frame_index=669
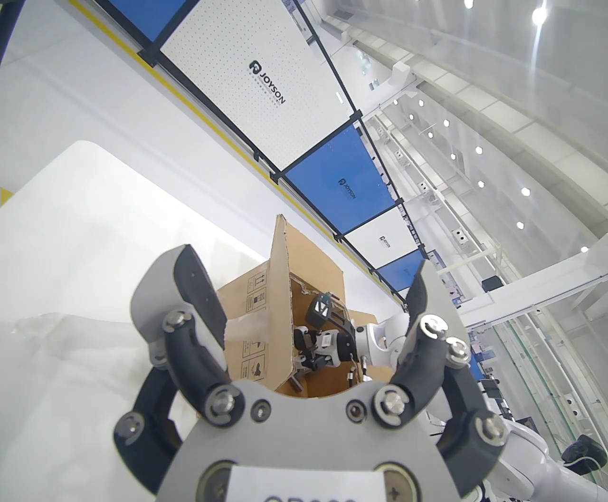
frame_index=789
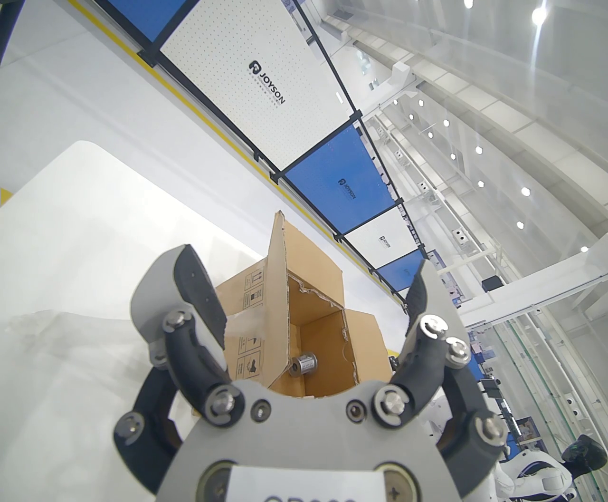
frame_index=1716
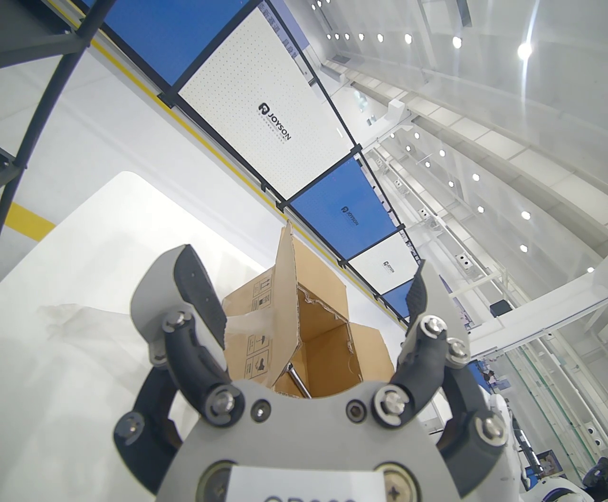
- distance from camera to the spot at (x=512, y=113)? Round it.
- 4.6 m
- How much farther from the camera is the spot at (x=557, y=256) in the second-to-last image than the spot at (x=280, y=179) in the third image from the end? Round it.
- 2.1 m
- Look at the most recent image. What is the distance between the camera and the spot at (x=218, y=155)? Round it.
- 2.2 m
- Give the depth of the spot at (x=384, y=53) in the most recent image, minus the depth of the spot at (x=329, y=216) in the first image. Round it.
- 3.5 m
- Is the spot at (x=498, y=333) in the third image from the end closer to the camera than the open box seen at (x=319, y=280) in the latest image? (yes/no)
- No
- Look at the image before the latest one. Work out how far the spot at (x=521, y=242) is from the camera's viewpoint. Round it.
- 5.5 m
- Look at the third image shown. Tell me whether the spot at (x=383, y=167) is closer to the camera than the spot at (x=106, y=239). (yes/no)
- No
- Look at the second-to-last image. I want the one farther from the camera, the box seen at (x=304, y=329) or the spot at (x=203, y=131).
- The spot at (x=203, y=131)
